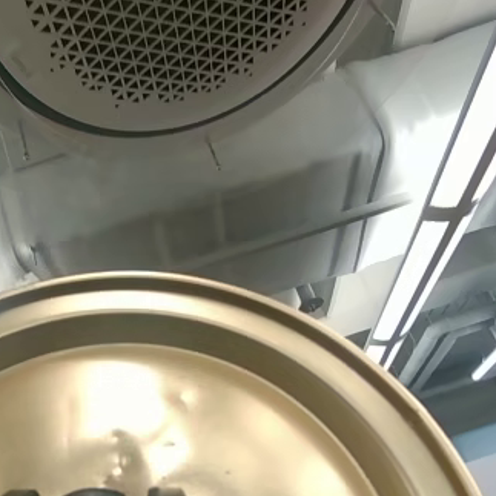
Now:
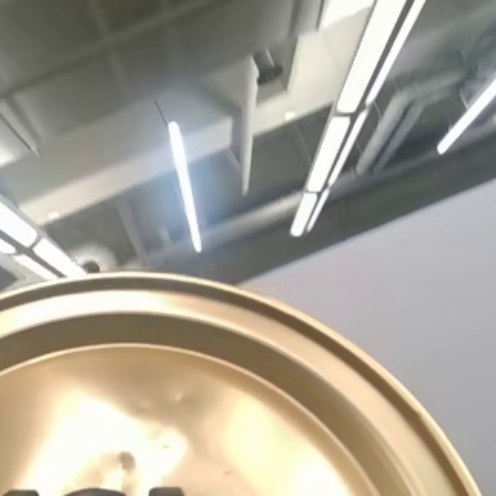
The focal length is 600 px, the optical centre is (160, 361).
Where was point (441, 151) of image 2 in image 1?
[476, 378]
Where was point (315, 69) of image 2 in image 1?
[353, 302]
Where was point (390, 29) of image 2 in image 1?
[421, 277]
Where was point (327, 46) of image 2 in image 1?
[364, 284]
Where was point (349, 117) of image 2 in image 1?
[385, 345]
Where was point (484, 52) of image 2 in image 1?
out of view
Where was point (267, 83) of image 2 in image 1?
[309, 310]
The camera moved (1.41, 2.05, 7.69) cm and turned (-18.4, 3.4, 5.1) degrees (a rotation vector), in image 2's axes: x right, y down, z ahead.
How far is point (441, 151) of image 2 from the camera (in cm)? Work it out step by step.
Match in image 1: (476, 378)
Lens distortion: small
Corrected for the turn = (476, 378) rotated by (18.4, -3.4, -5.1) degrees = (438, 155)
Shift in y = 155 − 151 = 4 px, too small to triangulate
Depth by eye ≈ 409.6 cm
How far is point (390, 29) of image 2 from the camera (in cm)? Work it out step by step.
Match in image 1: (421, 277)
Lens distortion: too large to triangulate
Depth by eye ≈ 203.1 cm
